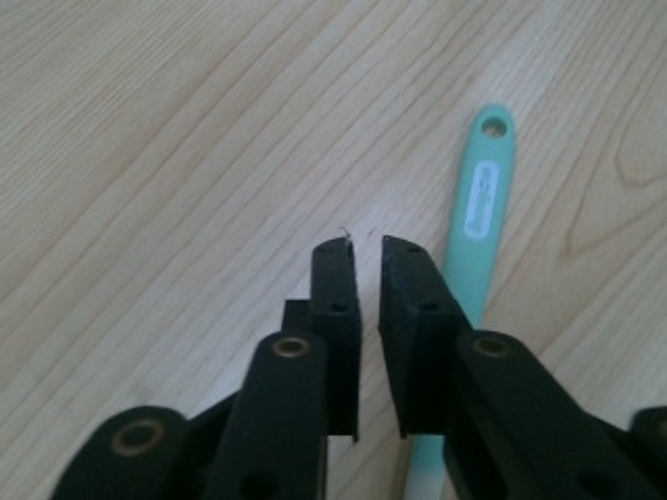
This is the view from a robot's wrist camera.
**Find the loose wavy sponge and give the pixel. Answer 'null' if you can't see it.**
null

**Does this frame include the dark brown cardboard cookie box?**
No

**I want to know how far the teal handle near (484, 196) is from the camera. Answer 'null' if you can't see it.**
Around 0.137 m

